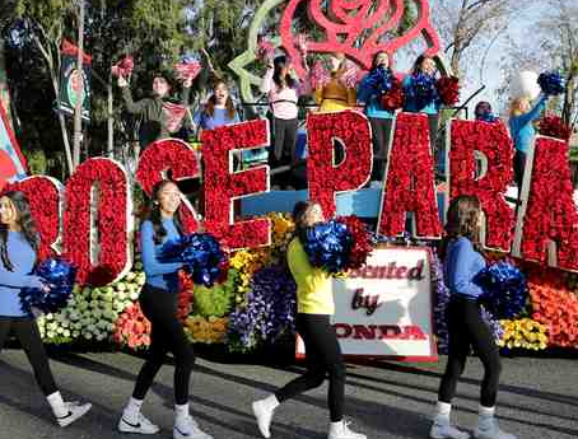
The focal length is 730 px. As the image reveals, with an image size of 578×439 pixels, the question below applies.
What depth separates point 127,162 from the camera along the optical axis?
26299 millimetres

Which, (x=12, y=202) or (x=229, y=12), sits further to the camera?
(x=229, y=12)

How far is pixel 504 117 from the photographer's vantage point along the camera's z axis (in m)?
24.3

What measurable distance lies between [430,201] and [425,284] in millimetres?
927

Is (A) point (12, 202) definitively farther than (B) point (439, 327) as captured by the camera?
No

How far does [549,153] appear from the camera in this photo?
763 cm

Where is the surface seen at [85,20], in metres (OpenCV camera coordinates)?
(-7.26, -7.11, 26.27)

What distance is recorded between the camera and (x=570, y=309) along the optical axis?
7411mm

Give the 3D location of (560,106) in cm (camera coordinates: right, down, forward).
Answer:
(989, -412, 2612)

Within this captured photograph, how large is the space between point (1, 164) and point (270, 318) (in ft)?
12.6

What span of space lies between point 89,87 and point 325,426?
22007mm

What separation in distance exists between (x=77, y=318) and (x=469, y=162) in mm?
4466

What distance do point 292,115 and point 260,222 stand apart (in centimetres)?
241

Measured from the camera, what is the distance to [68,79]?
22.0 m

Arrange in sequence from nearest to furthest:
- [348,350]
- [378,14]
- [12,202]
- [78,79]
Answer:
[12,202] → [348,350] → [378,14] → [78,79]

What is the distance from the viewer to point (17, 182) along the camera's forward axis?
808cm

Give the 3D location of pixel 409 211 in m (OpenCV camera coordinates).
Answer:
(1.28, -0.08, 7.70)

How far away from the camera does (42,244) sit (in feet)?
25.7

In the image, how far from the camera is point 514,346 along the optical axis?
291 inches

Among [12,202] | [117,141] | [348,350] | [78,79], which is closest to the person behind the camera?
[12,202]

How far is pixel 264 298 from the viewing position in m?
7.23

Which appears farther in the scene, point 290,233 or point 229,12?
point 229,12

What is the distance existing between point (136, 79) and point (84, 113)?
3.06m
